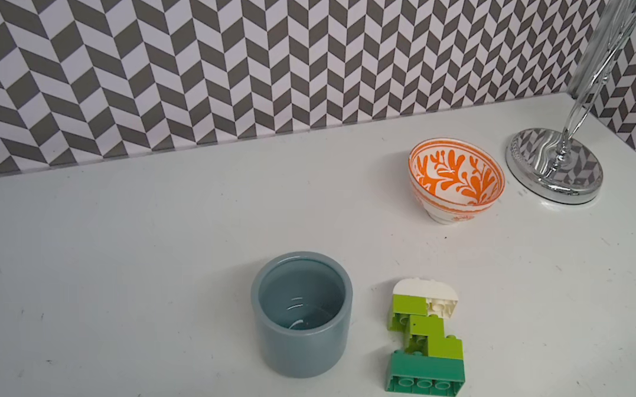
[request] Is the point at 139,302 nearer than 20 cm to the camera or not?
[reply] No
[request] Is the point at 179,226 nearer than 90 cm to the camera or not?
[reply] Yes
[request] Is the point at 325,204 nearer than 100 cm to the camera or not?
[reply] Yes
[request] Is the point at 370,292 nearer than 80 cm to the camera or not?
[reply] Yes
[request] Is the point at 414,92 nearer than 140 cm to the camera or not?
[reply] Yes
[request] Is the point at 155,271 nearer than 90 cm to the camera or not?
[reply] Yes
